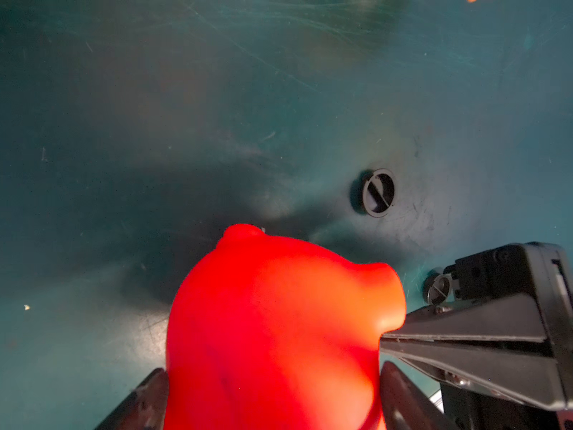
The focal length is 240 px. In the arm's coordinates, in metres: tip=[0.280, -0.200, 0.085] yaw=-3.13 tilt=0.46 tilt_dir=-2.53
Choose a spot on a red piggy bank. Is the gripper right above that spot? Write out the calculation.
Red piggy bank: at (283, 314)
Where the gripper would land: (272, 358)
Gap right in the picture ≈ 0.003 m
Gap up in the picture ≈ 0.019 m
Picture right, in the arm's axes = (cos(yaw), sin(yaw)) = (cos(-3.13), sin(-3.13)) = (-1.000, -0.012)
Picture up, in the arm's axes = (-sin(yaw), cos(yaw)) = (0.012, -1.000)
Move = gap right · picture right + gap up · picture up = 0.003 · (-1.000, -0.012) + 0.019 · (0.012, -1.000) = (-0.003, -0.019) m
Target = tip + move = (0.280, -0.200) + (-0.003, -0.019) = (0.277, -0.219) m
Length of the move = √((-0.003)² + (-0.019)²) = 0.019 m
Lined up (within 0.02 m)? 0.019 < 0.02, so yes
